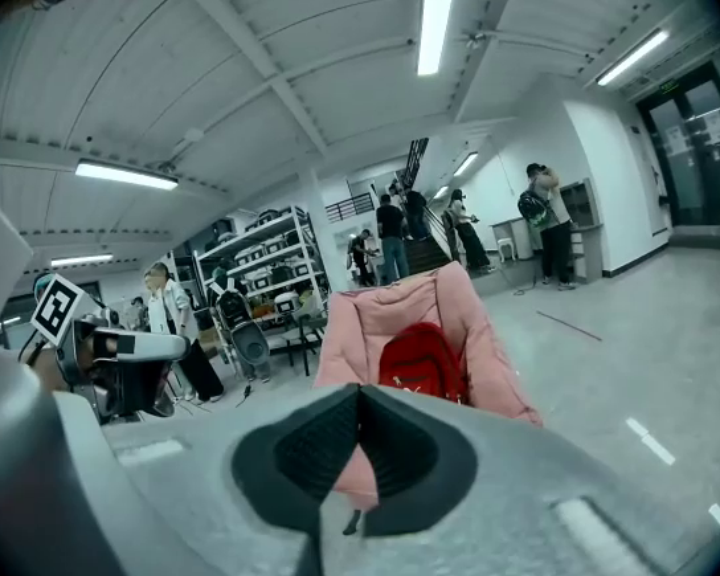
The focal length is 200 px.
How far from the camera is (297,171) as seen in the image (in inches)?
112.36

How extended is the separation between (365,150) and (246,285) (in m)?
2.822

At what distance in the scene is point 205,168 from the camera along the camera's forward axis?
2177mm

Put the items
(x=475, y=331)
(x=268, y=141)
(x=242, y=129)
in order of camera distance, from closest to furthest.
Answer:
1. (x=475, y=331)
2. (x=242, y=129)
3. (x=268, y=141)

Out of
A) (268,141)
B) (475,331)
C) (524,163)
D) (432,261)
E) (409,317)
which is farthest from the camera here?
(432,261)

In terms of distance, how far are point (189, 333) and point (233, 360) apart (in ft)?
5.291

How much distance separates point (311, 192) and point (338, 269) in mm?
1279

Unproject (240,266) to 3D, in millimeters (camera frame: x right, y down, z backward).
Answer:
(-1806, -319, -2746)

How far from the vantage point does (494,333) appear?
57.8 cm

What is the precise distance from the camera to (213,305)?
82.64 inches

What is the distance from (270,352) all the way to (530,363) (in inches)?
123.46

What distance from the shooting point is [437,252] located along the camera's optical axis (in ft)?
15.648

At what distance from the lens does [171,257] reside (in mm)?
4726

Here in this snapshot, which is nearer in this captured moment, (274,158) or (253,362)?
(253,362)

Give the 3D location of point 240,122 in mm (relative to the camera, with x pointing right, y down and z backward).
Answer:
(-1349, -1875, -1672)

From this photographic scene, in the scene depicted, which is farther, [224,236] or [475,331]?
[224,236]

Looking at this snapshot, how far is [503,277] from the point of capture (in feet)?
9.731

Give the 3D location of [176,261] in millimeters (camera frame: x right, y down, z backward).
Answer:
(-5634, -812, -4850)

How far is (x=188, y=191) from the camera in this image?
2253 mm

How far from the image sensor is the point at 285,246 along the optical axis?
273.1 centimetres

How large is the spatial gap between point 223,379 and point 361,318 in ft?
8.894

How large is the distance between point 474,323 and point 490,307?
213.7 centimetres

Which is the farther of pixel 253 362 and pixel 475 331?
pixel 253 362
